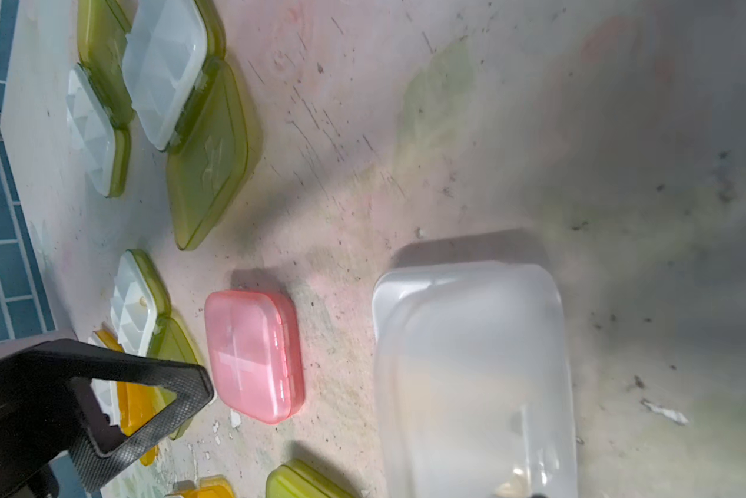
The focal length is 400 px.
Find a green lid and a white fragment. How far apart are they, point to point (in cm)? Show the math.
Green lid: at (210, 158), depth: about 23.0 cm
White fragment: at (669, 414), depth: about 11.9 cm
Difference in the image plane: about 21.1 cm
Depth difference = 23.0 - 11.9 = 11.1 cm
Total distance = sqrt(difference in the image plane^2 + depth difference^2) = sqrt(21.1^2 + 11.1^2) = 23.8 cm
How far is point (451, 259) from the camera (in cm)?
15.7
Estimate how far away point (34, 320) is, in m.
0.670
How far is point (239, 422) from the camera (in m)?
0.291
